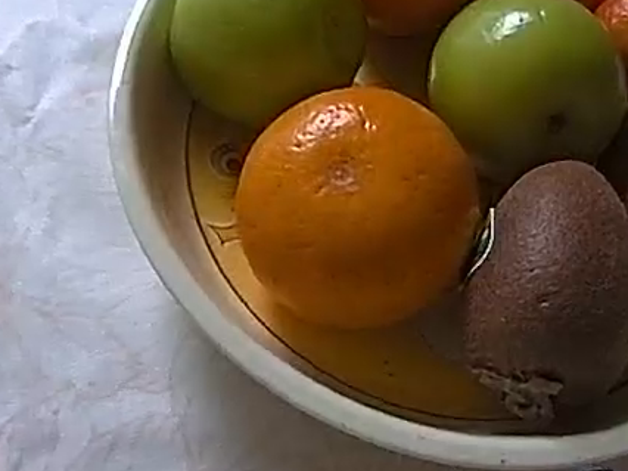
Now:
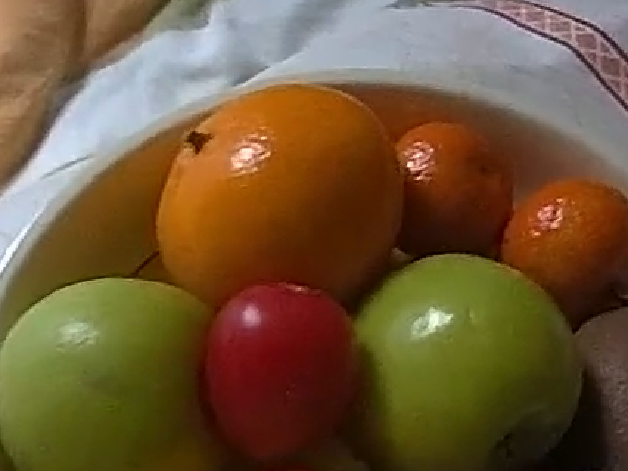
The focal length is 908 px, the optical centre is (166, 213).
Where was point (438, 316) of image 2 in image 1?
[518, 15]
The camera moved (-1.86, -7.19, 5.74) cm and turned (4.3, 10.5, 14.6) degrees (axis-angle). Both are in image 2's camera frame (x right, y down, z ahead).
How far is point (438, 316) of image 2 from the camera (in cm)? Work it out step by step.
Same point in image 1: (518, 15)
Lens distortion: too large to triangulate
Depth by eye: about 17.5 cm
